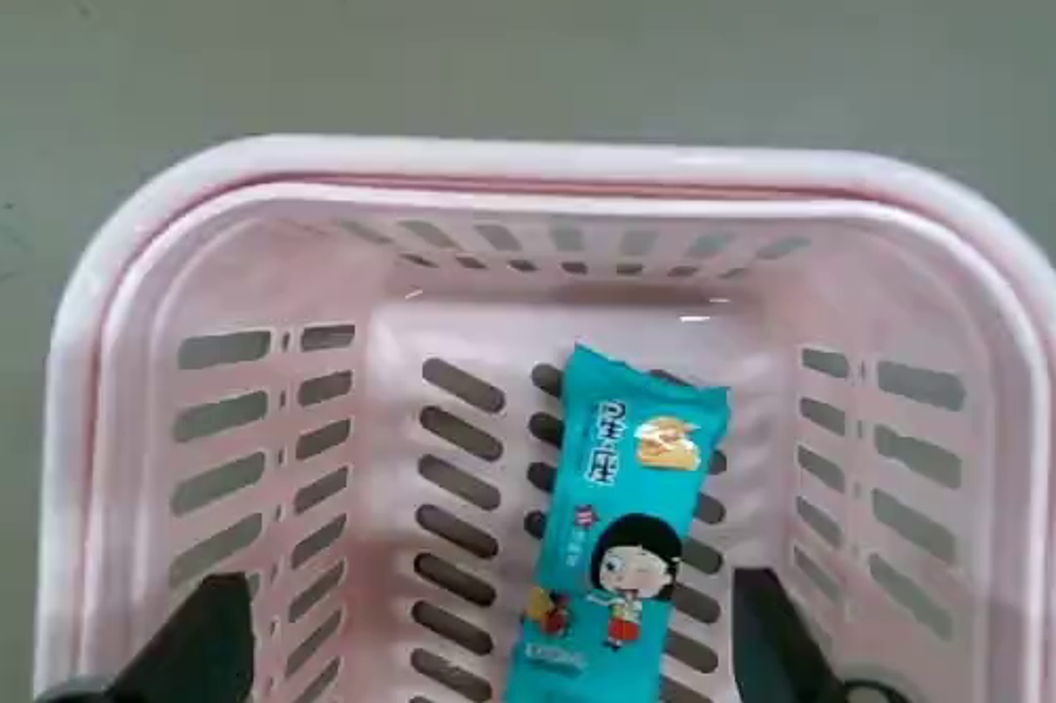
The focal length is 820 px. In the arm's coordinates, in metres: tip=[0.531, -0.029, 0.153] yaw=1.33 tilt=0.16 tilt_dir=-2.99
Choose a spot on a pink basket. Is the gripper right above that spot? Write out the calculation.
Pink basket: at (313, 336)
Going straight down, the gripper lands at: (547, 447)
Gap right in the picture ≈ -0.068 m
Gap up in the picture ≈ 0.043 m
Picture right, in the arm's axes = (cos(yaw), sin(yaw)) = (cos(1.33), sin(1.33)) = (0.238, 0.971)
Picture up, in the arm's axes = (-sin(yaw), cos(yaw)) = (-0.971, 0.238)
Move = gap right × picture right + gap up × picture up = -0.068 × (0.238, 0.971) + 0.043 × (-0.971, 0.238) = (-0.058, -0.056) m
New position = tip + move = (0.531, -0.029) + (-0.058, -0.056) = (0.473, -0.085) m
Length of the move = √((-0.058)² + (-0.056)²) = 0.081 m
Lined up (within 0.02 m)? 0.081 ≥ 0.02, so no
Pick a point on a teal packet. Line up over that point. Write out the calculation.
Teal packet: at (640, 433)
Going straight down, the gripper lands at: (547, 447)
Gap right in the picture ≈ 0.034 m
Gap up in the picture ≈ 0.010 m
Picture right, in the arm's axes = (cos(yaw), sin(yaw)) = (cos(1.33), sin(1.33)) = (0.238, 0.971)
Picture up, in the arm's axes = (-sin(yaw), cos(yaw)) = (-0.971, 0.238)
Move = gap right × picture right + gap up × picture up = 0.034 × (0.238, 0.971) + 0.010 × (-0.971, 0.238) = (-0.002, 0.035) m
New position = tip + move = (0.531, -0.029) + (-0.002, 0.035) = (0.529, 0.006) m
Length of the move = √((-0.002)² + 0.035²) = 0.035 m
Lined up already (within 0.02 m)? 0.035 ≥ 0.02, so no
